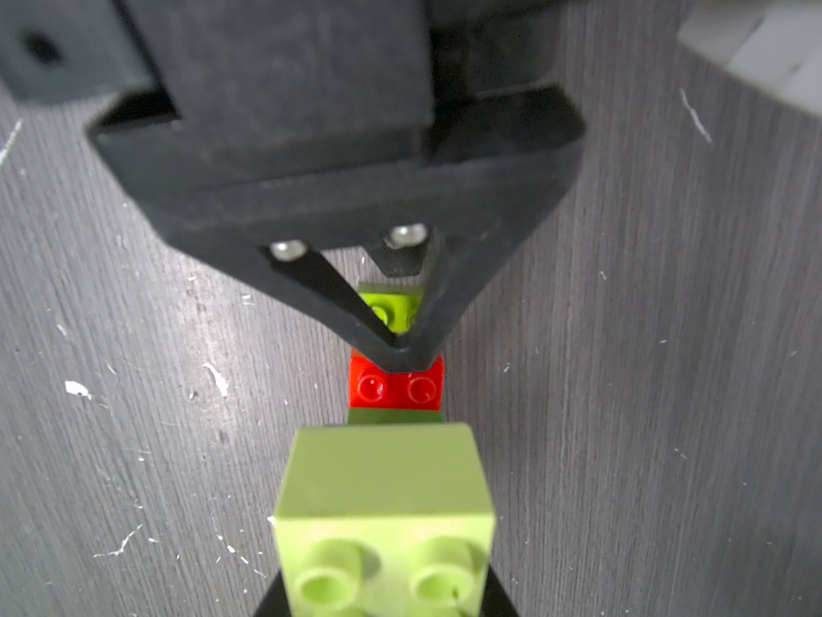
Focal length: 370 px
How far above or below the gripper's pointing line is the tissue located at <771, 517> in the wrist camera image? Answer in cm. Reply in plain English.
I can't see the tissue here.
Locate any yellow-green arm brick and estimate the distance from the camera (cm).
<383, 515>, 5.8 centimeters
